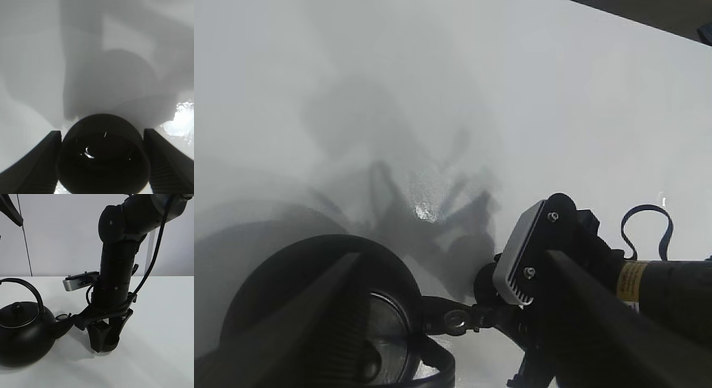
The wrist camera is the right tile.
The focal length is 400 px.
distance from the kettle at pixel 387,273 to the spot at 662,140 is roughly 498 mm
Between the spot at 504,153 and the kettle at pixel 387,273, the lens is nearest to the kettle at pixel 387,273.
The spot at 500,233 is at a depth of 424 mm.
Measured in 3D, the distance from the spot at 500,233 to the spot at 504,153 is 86 mm.
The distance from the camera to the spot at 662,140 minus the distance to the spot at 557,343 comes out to 495 mm.
